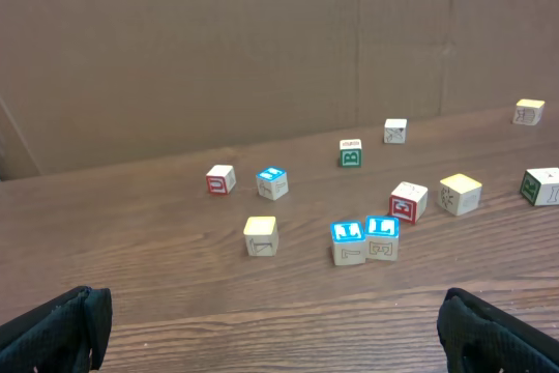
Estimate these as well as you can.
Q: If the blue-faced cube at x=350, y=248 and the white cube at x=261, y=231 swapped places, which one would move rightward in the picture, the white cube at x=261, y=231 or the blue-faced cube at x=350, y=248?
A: The white cube
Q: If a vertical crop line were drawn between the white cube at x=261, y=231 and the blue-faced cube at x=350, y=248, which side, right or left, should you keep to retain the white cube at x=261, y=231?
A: Left
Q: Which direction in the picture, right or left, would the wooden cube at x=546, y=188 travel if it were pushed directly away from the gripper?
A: Right
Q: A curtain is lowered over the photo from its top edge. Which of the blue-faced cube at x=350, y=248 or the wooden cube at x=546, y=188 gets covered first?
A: The wooden cube
